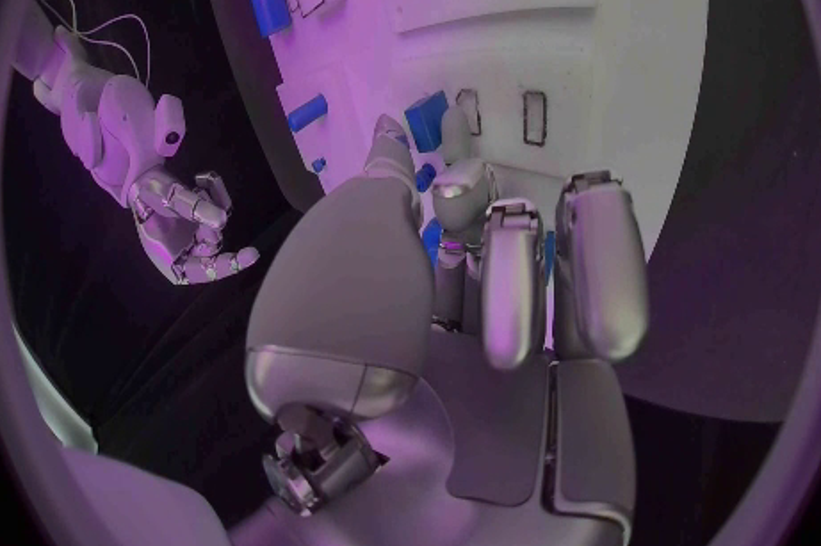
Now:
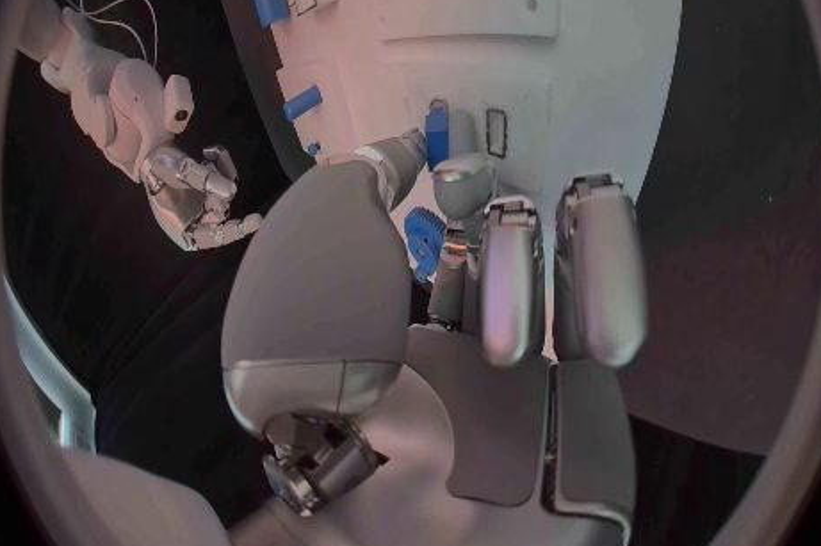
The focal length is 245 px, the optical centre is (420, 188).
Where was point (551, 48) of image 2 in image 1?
[592, 21]
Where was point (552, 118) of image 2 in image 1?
[593, 96]
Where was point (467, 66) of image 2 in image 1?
[499, 49]
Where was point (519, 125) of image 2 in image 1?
[560, 106]
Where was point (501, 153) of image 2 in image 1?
[539, 141]
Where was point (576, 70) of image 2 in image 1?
[616, 42]
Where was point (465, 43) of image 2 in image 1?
[496, 25]
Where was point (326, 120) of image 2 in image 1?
[333, 130]
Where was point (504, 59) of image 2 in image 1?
[541, 37]
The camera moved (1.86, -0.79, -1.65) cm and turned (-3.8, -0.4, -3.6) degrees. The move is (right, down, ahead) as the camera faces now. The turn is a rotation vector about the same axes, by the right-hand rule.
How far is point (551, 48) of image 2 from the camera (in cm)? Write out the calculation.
Same point in image 1: (592, 21)
Lens distortion: too large to triangulate
Depth by eye ~ 9.1 cm
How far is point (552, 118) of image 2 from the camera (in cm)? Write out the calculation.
Same point in image 1: (593, 96)
Lens distortion: too large to triangulate
Depth by eye ~ 10.7 cm
